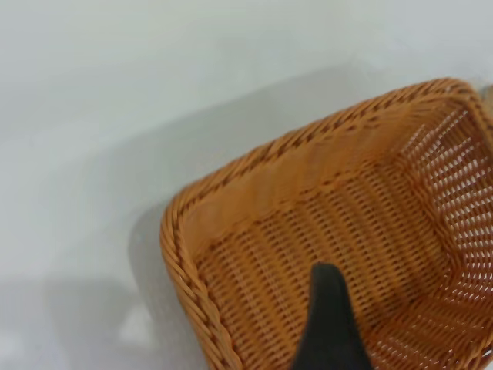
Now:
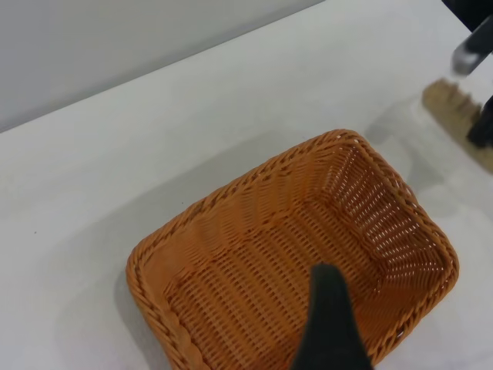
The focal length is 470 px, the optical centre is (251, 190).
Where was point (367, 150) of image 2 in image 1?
[481, 113]
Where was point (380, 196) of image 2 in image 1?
[480, 174]
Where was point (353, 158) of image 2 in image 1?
[457, 119]
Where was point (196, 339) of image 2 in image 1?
[226, 319]
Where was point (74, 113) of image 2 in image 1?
out of view
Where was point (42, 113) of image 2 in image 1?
out of view
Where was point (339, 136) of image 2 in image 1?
[449, 87]
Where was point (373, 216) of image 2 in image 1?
[461, 198]
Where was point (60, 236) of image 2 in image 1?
[63, 157]
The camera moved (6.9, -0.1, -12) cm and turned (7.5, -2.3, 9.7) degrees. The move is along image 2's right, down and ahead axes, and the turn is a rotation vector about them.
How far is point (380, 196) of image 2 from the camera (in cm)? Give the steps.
Match in image 1: (480, 174)
Lens distortion: small
Corrected for the turn = (480, 174) rotated by (-7.5, 2.3, -9.7) degrees = (503, 195)
Parallax in x = 503 - 380 = 123 px
Pixels from centre = 503 - 251 = 252 px
Depth = (focal length * move right - pixels from centre * move ahead) / parallax = (470 * 6.9 - 252 * (-12)) / 123 = (3243 - (-3024)) / 123 = 6267 / 123 = 51.0 cm
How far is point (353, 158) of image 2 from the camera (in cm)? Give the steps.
Match in image 1: (457, 119)
Lens distortion: small
Corrected for the turn = (457, 119) rotated by (-7.5, 2.3, -9.7) degrees = (466, 145)
Parallax in x = 466 - 353 = 113 px
Pixels from centre = 466 - 251 = 215 px
Depth = (focal length * move right - pixels from centre * move ahead) / parallax = (470 * 6.9 - 215 * (-12)) / 113 = (3243 - (-2580)) / 113 = 5823 / 113 = 51.5 cm
